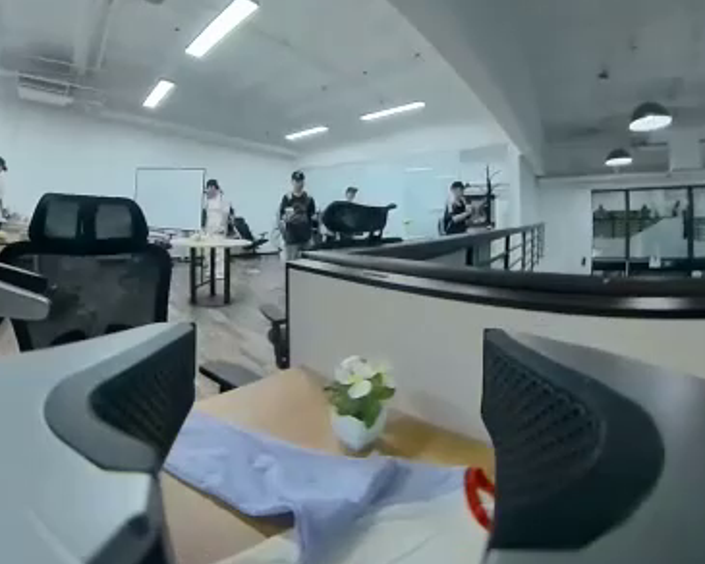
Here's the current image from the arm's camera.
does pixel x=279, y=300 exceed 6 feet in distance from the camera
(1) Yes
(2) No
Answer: 1
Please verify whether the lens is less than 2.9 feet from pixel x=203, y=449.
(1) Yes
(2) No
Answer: 1
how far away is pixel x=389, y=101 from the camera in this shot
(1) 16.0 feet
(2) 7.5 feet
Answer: 1
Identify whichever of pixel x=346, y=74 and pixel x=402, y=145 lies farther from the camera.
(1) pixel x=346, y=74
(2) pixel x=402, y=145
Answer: 2
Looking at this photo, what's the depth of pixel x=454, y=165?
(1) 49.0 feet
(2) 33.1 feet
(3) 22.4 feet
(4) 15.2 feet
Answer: 4
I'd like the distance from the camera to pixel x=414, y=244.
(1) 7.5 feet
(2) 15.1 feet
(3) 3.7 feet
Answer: 3
